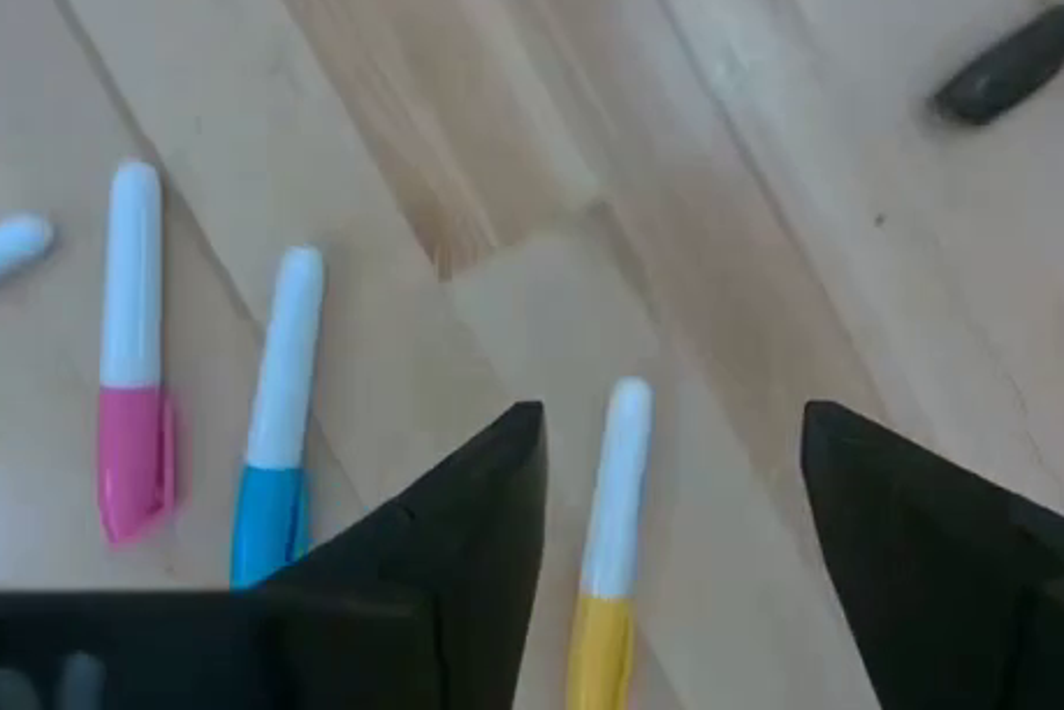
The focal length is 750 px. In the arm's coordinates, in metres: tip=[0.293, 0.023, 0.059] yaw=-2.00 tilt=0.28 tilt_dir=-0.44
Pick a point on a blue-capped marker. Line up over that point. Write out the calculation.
Blue-capped marker: at (272, 488)
Spot straight below the gripper: (647, 351)
Gap right in the picture: about -0.086 m
Gap up in the picture: about -0.029 m
Picture right, in the arm's axes = (cos(yaw), sin(yaw)) = (cos(-2.00), sin(-2.00)) = (-0.416, -0.909)
Picture up, in the arm's axes = (-sin(yaw), cos(yaw)) = (0.909, -0.416)
Move = gap right * picture right + gap up * picture up = -0.086 * (-0.416, -0.909) + (-0.029) * (0.909, -0.416) = (0.009, 0.090) m
Goal = tip + move = (0.293, 0.023) + (0.009, 0.090) = (0.302, 0.113) m
Length of the move = sqrt(0.009^2 + 0.090^2) = 0.090 m
Lined up before moving (within 0.02 m)? 0.090 >= 0.02, so no
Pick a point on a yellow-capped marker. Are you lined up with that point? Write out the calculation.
Yellow-capped marker: at (603, 616)
Spot straight below the gripper: (647, 351)
Gap right in the picture: about -0.011 m
Gap up in the picture: about -0.063 m
Picture right, in the arm's axes = (cos(yaw), sin(yaw)) = (cos(-2.00), sin(-2.00)) = (-0.416, -0.909)
Picture up, in the arm's axes = (-sin(yaw), cos(yaw)) = (0.909, -0.416)
Move = gap right * picture right + gap up * picture up = -0.011 * (-0.416, -0.909) + (-0.063) * (0.909, -0.416) = (-0.053, 0.036) m
Goal = tip + move = (0.293, 0.023) + (-0.053, 0.036) = (0.240, 0.059) m
Length of the move = sqrt((-0.053)^2 + 0.036^2) = 0.064 m
Lined up (within 0.02 m)? 0.064 >= 0.02, so no
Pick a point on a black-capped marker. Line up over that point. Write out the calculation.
Black-capped marker: at (1014, 68)
Spot straight below the gripper: (647, 351)
Gap right in the picture: about 0.081 m
Gap up in the picture: about 0.064 m
Picture right, in the arm's axes = (cos(yaw), sin(yaw)) = (cos(-2.00), sin(-2.00)) = (-0.416, -0.909)
Picture up, in the arm's axes = (-sin(yaw), cos(yaw)) = (0.909, -0.416)
Move = gap right * picture right + gap up * picture up = 0.081 * (-0.416, -0.909) + 0.064 * (0.909, -0.416) = (0.024, -0.100) m
Goal = tip + move = (0.293, 0.023) + (0.024, -0.100) = (0.317, -0.077) m
Length of the move = sqrt(0.024^2 + (-0.100)^2) = 0.103 m
Lined up before moving (within 0.02 m)? 0.103 >= 0.02, so no
